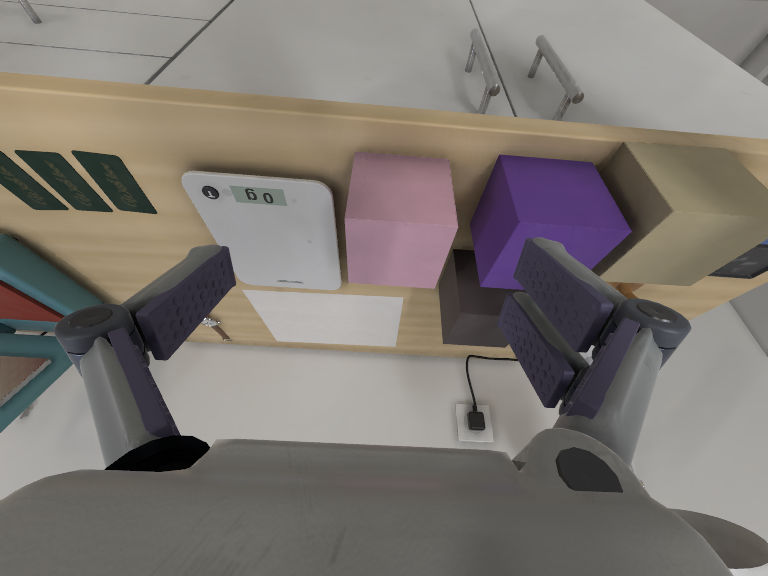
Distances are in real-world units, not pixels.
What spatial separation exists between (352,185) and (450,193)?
94 millimetres

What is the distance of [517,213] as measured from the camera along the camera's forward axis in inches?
10.29

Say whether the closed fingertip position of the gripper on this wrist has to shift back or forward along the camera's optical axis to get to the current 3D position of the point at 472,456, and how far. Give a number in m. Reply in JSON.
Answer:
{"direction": "back", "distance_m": 0.087}

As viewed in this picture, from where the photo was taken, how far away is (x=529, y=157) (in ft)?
1.020

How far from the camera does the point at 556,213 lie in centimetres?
26.5

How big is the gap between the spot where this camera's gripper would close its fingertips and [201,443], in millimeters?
90

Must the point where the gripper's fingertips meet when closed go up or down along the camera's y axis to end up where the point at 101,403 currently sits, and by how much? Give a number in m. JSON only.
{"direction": "down", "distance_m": 0.030}

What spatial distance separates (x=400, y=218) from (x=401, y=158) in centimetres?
8.9

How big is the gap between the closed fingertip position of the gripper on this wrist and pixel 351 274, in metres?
0.201

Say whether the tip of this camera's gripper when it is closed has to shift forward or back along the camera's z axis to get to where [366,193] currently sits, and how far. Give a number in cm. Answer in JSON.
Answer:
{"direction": "forward", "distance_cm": 14.8}

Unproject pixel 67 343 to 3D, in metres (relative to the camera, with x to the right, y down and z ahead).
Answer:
(-0.077, 0.014, 0.073)

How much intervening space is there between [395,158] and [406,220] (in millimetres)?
91

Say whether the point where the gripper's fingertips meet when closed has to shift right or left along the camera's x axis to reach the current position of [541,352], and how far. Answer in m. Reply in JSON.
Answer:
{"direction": "right", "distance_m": 0.060}

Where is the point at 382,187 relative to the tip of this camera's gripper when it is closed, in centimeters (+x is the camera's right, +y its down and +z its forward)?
(0.3, -9.0, 15.4)

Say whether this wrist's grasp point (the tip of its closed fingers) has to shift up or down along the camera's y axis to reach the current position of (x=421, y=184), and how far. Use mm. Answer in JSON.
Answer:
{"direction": "up", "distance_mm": 95}

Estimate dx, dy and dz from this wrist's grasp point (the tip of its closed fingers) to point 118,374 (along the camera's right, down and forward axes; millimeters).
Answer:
(-53, 25, -66)

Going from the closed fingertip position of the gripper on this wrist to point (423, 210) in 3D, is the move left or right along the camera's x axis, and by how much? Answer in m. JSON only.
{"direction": "right", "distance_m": 0.040}

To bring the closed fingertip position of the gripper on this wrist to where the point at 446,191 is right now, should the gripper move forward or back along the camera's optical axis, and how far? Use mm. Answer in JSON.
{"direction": "forward", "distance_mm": 157}

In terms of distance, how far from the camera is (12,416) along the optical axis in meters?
0.473

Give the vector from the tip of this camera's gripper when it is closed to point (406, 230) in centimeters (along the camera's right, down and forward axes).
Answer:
(2.5, -4.6, 13.8)
